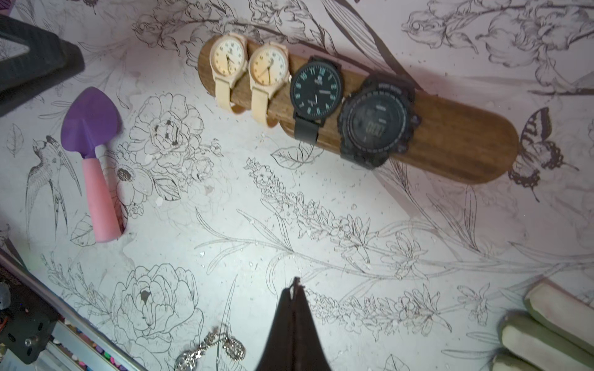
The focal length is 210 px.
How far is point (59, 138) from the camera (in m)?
0.311
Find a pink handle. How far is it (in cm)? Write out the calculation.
Pixel: (106, 226)
Endpoints: (91, 158), (109, 240)
Size in the image = √((109 − 91)² + (240 − 158)²) = 84 px
Real size ≈ 10.1 cm
Distance = focal length × real size / size in the image = 210 × 10.1 / 84 = 25.2 cm
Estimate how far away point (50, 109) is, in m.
0.318
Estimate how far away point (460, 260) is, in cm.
21.6
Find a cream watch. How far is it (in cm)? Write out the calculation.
Pixel: (269, 61)
Endpoints: (250, 84), (286, 82)
Size in the image = √((286 − 250)² + (84 − 82)²) = 36 px
Real size ≈ 2.8 cm
Distance = focal length × real size / size in the image = 210 × 2.8 / 36 = 16.3 cm
